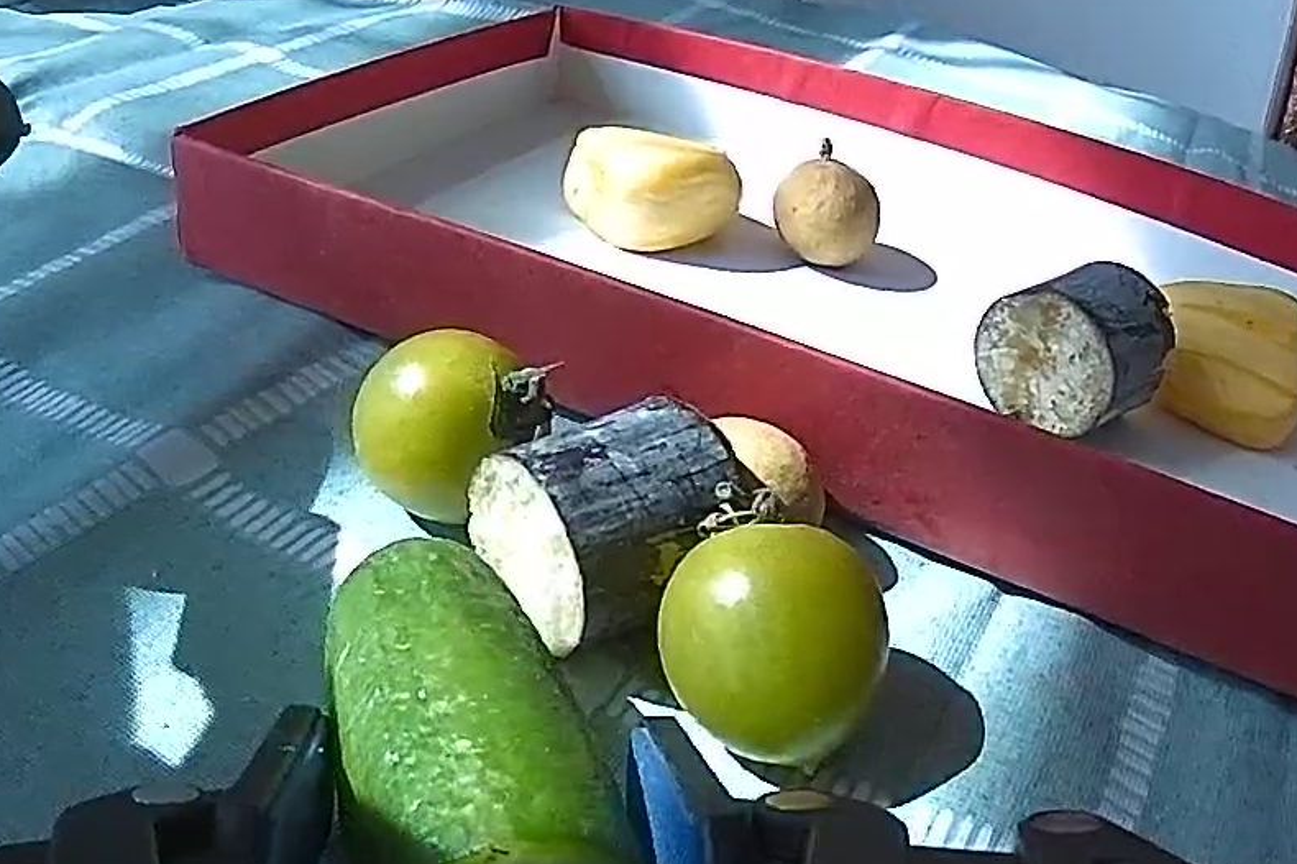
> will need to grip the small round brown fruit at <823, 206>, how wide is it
My estimate is 2.9cm.
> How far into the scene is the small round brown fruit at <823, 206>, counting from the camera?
I'd say 30.1cm.
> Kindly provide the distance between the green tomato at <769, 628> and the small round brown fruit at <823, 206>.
Around 16.8cm, point to point.
